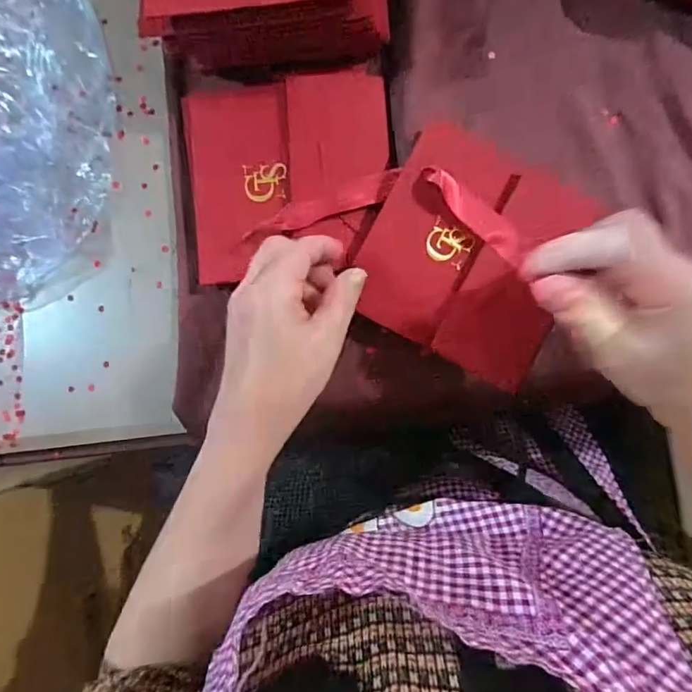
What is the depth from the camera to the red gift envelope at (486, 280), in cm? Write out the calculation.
Opposite edges: (523, 162), (427, 349)
True span across the line of sight: about 13.9 cm
Span in pixels = sqrt((523 - 427)^2 + (349 - 162)^2) = 210 px
Focal length: about 500 px
Depth = focal length * true span / span in pixels = 500 * 13.9 / 210 = 33.1 cm
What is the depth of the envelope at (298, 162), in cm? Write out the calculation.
Opposite edges: (232, 86), (232, 282)
True span across the line of sight: about 13.8 cm
Span in pixels = 282 - 86 = 196 px
Depth = focal length * true span / span in pixels = 500 * 13.8 / 196 = 35.2 cm
